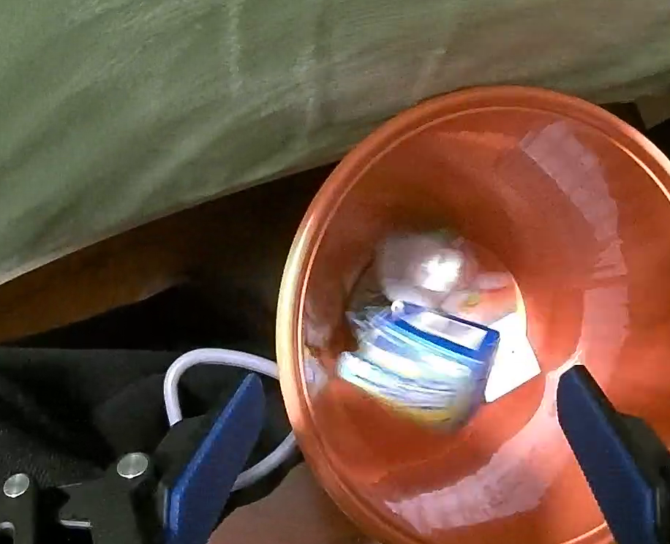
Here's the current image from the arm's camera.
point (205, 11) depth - 9.4cm
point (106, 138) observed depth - 12.6cm
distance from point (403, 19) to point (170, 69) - 6.7cm
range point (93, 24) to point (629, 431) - 15.3cm
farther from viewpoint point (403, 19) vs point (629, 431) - point (403, 19)
